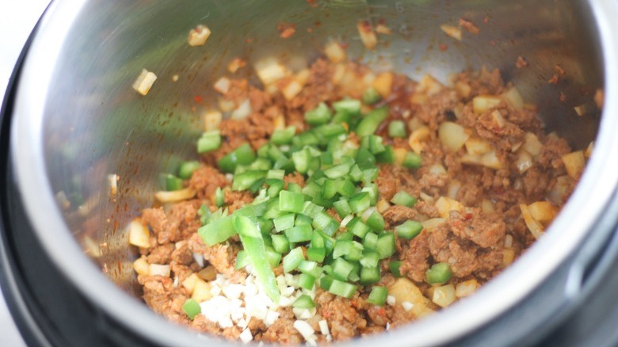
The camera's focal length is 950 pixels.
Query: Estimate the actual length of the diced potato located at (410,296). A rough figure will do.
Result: Roughly 0.02m.
